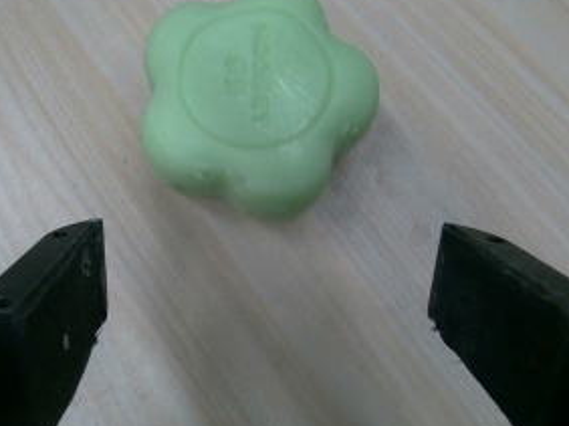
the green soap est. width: 5.8 cm
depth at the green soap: 10.7 cm
